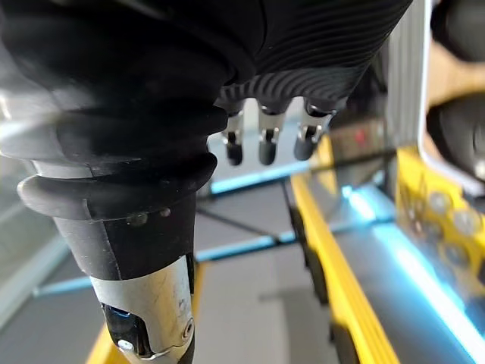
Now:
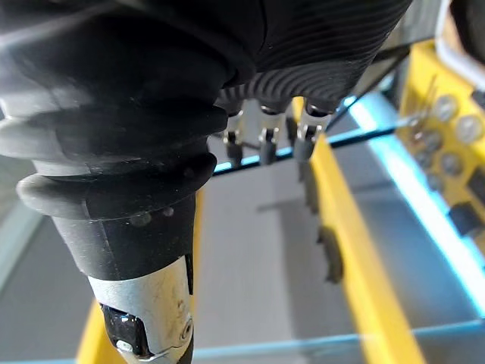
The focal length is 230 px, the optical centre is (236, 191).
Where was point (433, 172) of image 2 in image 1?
[439, 262]
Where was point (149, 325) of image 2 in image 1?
on the gripper
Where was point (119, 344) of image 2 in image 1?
on the gripper
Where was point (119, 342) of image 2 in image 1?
on the gripper
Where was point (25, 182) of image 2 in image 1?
on the gripper
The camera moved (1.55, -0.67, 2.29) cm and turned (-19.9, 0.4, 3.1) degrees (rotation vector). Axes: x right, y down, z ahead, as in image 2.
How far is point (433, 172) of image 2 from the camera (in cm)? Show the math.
In image 1: (439, 262)
Lens distortion: small
Corrected for the turn = (439, 262) rotated by (19.9, -0.4, -3.1) degrees = (430, 169)
Parallax in x = 430 - 433 = -3 px, too small to triangulate
Depth ~ 78.9 cm
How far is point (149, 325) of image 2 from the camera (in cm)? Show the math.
In image 1: it moves with the camera, so can't triangulate
Depth ~ 8.7 cm
